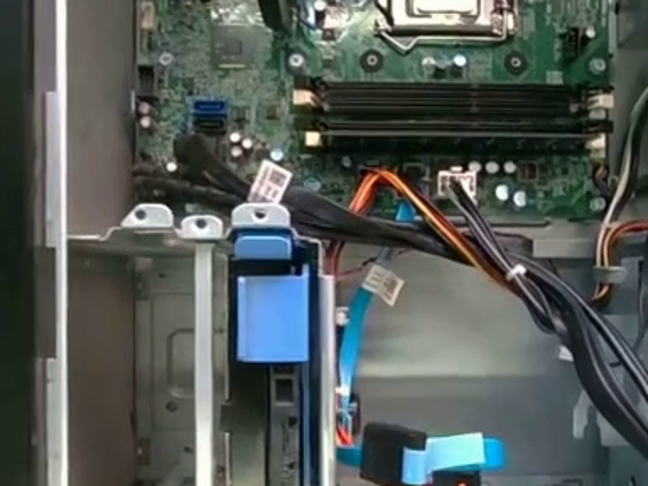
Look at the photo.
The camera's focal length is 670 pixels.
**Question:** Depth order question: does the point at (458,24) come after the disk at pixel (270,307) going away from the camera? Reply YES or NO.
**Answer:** YES

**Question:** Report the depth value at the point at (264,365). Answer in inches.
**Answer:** 8

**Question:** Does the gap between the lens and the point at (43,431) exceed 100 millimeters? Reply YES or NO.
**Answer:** YES

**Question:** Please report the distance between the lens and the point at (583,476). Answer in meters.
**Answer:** 0.36

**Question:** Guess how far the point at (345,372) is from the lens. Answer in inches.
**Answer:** 12

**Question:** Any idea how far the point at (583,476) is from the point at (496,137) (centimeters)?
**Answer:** 19

